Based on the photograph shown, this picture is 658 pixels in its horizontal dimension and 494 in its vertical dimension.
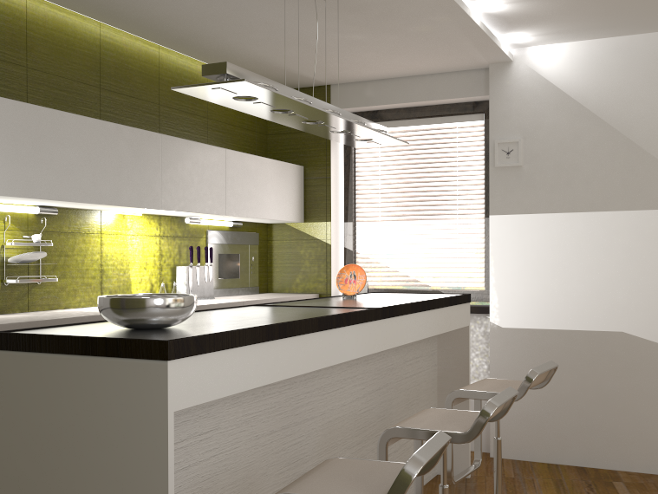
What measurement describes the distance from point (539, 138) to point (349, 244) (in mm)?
1672

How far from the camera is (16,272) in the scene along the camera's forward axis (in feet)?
12.8

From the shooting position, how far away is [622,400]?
188 inches

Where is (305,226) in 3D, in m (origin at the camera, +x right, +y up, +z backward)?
(-0.18, 0.16, -5.93)

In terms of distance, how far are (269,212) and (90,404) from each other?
3.35m

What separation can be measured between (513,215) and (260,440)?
2841 mm

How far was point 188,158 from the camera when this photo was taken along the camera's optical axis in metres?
4.62

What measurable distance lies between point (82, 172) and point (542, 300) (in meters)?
2.96

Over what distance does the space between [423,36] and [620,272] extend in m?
1.92

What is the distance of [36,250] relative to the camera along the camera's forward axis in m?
4.01

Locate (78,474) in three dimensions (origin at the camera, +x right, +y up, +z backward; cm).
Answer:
(-71, -65, -220)

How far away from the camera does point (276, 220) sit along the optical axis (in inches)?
221

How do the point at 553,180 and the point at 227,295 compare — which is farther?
the point at 227,295

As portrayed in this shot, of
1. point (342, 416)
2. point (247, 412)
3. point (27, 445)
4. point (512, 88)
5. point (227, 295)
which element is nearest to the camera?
point (27, 445)

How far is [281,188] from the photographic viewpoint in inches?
221

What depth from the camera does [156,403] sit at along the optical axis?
6.84 feet

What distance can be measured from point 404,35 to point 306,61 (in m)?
0.84

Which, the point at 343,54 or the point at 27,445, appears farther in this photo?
the point at 343,54

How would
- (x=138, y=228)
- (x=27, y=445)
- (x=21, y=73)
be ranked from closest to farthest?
(x=27, y=445) → (x=21, y=73) → (x=138, y=228)

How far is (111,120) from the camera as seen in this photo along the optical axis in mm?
4521

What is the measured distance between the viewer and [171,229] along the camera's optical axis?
5.00 metres

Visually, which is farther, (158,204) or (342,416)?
(158,204)

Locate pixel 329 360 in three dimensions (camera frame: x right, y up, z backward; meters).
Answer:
(0.00, -0.43, -2.95)
